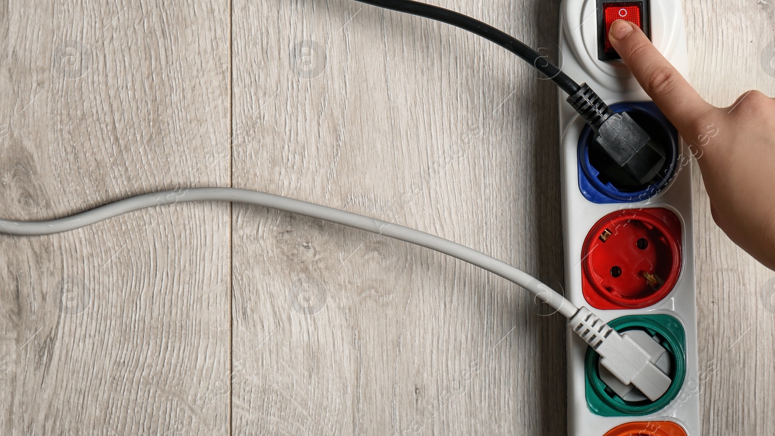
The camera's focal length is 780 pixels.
* **the illuminated red rocker switch at (620, 11) depth:** 32 cm
* **lens-to-green socket at (668, 341) distance:** 32 cm
* **3D distance between the illuminated red rocker switch at (620, 11) and the black power plug at (619, 136):** 5 cm
* **direct distance the green socket at (668, 341)–the spot at (590, 329):** 3 cm
* **direct distance the spot at (236, 9)–the spot at (710, 342):** 26 cm
* **sensor-to-black power plug distance:** 31 cm
* **the spot at (238, 182) camera distance:** 35 cm
